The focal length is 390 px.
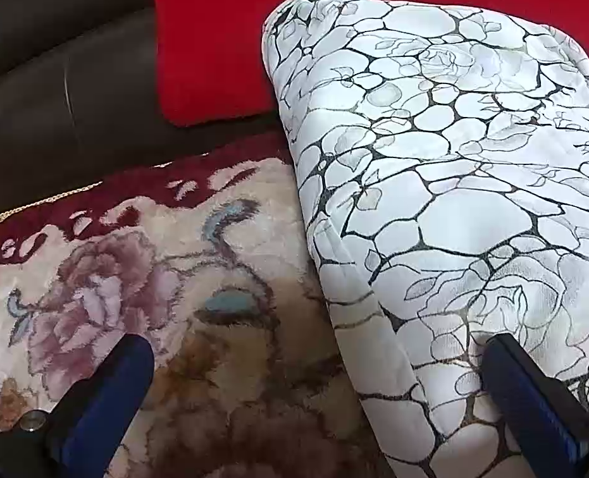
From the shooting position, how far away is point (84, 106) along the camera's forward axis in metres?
0.343

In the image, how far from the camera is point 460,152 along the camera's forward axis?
163 mm

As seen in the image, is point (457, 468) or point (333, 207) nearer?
point (457, 468)

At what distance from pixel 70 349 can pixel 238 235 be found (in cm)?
14.1

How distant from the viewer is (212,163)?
320 millimetres

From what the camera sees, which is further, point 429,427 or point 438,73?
point 438,73

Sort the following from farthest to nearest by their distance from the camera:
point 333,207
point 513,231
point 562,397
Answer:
point 333,207 → point 513,231 → point 562,397

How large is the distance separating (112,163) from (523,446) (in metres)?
0.400

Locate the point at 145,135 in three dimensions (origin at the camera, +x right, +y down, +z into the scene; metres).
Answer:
(-0.147, -0.100, 0.353)

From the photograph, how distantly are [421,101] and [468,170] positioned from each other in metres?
0.054

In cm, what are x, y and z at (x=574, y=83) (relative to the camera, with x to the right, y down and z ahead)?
(16.7, -9.2, 17.4)

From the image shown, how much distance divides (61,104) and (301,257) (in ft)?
1.055

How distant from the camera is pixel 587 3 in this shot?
1.028 feet

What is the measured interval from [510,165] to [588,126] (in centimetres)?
6.9

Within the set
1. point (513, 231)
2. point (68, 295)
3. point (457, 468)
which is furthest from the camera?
point (68, 295)

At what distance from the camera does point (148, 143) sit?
1.169ft

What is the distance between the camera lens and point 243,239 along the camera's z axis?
0.791ft

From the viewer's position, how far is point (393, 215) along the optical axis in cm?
15.2

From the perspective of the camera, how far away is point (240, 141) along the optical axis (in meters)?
0.343

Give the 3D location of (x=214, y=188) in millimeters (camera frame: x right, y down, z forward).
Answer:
(-61, -38, 290)

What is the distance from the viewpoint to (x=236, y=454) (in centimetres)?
15.9

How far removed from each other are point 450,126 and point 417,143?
21mm
